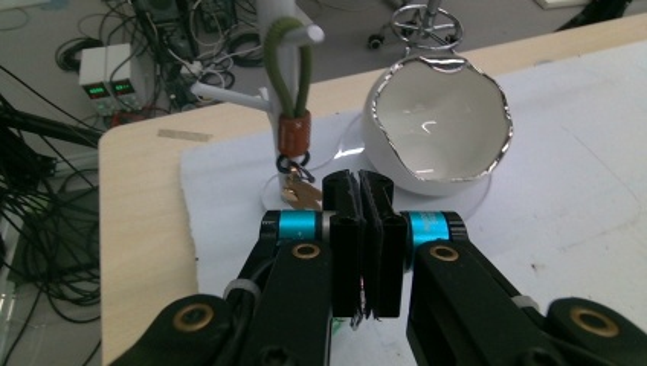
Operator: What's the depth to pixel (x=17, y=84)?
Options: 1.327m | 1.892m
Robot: 1.327m
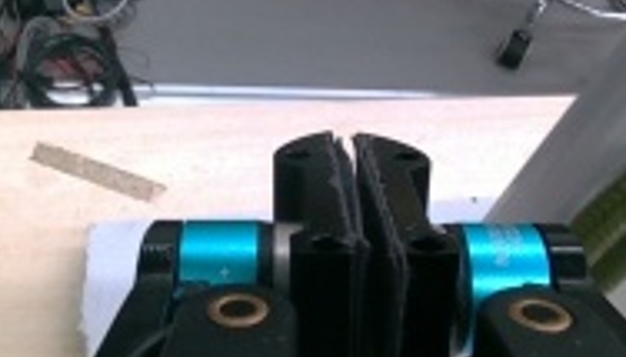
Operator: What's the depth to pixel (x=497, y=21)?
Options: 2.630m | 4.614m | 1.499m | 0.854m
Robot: 1.499m
